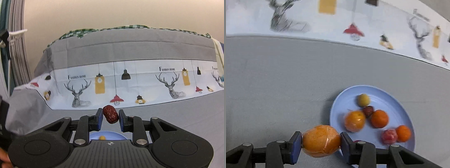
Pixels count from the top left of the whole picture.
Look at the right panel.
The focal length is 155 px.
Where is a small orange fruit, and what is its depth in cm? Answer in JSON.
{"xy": [321, 141], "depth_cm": 13.4}
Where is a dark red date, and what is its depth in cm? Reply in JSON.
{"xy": [368, 111], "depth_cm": 30.1}
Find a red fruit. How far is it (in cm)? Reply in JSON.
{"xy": [389, 136], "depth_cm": 26.9}
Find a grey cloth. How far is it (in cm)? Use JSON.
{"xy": [268, 88], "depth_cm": 29.6}
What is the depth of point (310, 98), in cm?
30.8
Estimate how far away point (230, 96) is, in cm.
26.0
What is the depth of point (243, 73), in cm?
29.9
